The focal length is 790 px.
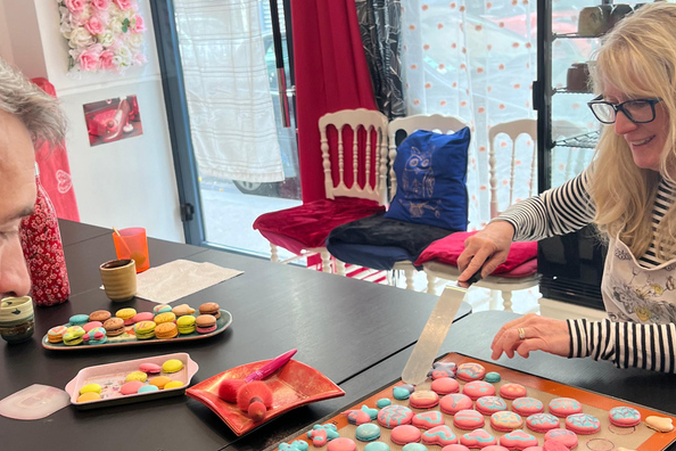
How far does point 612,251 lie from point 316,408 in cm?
80

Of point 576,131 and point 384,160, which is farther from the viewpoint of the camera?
point 384,160

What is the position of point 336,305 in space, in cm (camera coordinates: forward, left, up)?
(187, 0, -19)

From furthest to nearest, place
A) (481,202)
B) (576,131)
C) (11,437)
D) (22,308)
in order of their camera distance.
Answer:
(481,202) → (576,131) → (22,308) → (11,437)

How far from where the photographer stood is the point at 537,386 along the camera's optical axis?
1381 millimetres

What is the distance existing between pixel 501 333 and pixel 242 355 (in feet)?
1.73

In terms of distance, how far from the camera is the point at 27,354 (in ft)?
5.61

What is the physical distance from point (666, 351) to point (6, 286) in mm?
1099

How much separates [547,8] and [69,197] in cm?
282

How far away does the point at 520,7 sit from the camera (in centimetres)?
337

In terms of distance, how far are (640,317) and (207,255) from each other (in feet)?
4.04

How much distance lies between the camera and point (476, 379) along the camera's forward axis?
143cm

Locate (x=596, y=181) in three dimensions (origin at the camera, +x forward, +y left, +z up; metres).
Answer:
(1.81, -0.59, 0.10)

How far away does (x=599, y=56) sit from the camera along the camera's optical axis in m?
1.68

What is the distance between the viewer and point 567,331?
1454 mm

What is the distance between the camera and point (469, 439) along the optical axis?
1.22 metres

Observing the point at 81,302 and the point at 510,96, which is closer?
the point at 81,302

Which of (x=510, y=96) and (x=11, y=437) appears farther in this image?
(x=510, y=96)

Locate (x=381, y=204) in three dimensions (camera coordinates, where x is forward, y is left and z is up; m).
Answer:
(3.91, -0.22, 0.10)

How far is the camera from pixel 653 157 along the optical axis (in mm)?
1644

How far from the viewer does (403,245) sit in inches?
130

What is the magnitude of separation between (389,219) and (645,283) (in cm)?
198

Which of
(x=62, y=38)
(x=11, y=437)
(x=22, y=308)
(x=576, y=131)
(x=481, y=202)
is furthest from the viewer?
(x=62, y=38)
